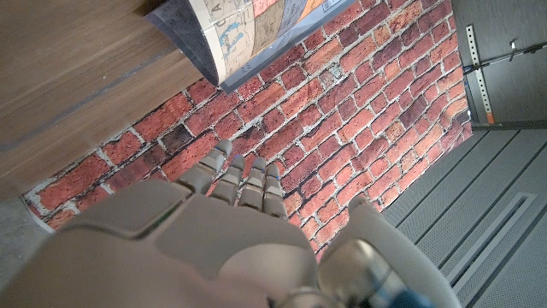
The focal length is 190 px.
Depth to the spot at pixel column 67, row 97, please. No need to be exact.
11 inches

Please compute the straight-line distance between the spot at pixel column 220, row 129 and the spot at pixel column 388, row 175. No need to be exact.
29 inches

Quick one: the spot at pixel column 406, row 214 nearer the lens than the spot at pixel column 368, row 30?
No

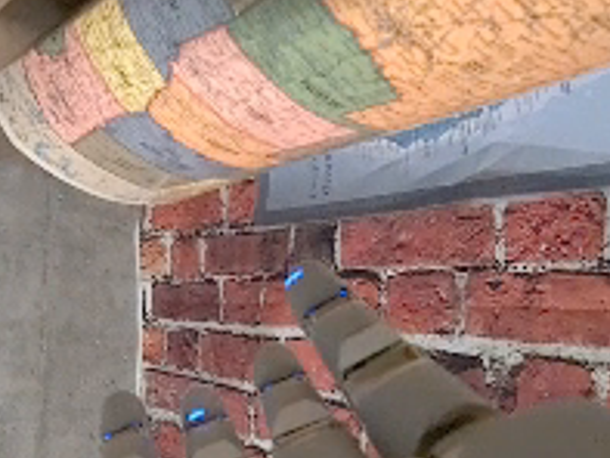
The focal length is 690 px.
Depth to the spot at pixel column 252, row 301, please. No need to be exact.
38 inches

Please compute the straight-line distance between the spot at pixel column 410, row 103 and the spot at pixel column 156, row 307. No need to be exact.
36 inches

Quick one: the spot at pixel column 410, row 103 nearer the lens than the spot at pixel column 438, row 20?
No

